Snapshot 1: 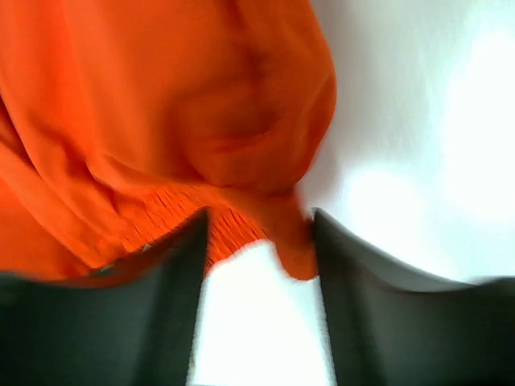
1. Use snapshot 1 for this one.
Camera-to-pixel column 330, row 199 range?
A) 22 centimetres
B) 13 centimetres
A) 22 centimetres
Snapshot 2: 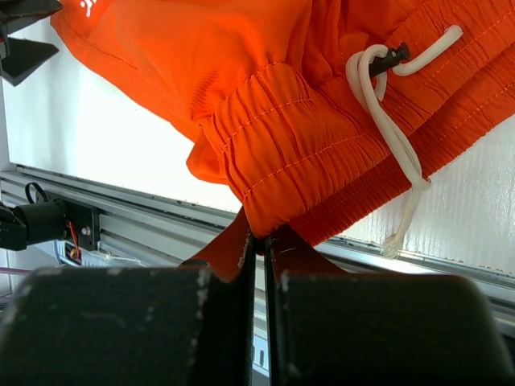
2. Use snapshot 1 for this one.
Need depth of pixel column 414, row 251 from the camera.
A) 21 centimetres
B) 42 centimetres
A) 21 centimetres
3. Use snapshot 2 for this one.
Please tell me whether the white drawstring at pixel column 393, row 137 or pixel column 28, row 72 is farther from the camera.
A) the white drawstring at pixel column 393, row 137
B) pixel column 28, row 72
B) pixel column 28, row 72
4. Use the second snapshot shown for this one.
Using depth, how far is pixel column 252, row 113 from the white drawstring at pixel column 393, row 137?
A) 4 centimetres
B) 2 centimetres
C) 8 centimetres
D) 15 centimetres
C) 8 centimetres
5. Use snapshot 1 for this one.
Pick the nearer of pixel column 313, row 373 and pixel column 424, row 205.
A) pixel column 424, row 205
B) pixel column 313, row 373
A) pixel column 424, row 205
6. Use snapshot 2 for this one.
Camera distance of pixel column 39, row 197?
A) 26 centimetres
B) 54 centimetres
B) 54 centimetres
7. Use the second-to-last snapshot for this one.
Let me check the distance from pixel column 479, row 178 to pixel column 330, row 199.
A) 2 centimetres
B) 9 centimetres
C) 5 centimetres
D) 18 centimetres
B) 9 centimetres
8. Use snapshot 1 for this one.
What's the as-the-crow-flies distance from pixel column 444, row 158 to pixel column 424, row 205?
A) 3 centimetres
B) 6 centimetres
A) 3 centimetres
